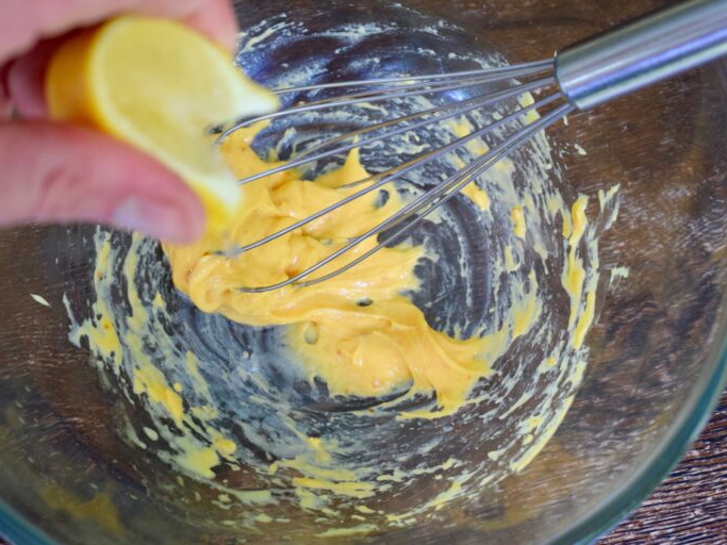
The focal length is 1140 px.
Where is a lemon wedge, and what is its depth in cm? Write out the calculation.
Position in the image: (159, 98)
Opposite edges: (69, 38), (240, 187)
Size in pixels = √((240 − 69)² + (187 − 38)²) = 227 px
True size ≈ 5.4 cm
Depth = focal length × true size ÷ size in pixels = 1140 × 5.4 ÷ 227 = 27.1 cm
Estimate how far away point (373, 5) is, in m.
0.40
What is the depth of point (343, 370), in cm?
40.9
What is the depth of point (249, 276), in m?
0.40
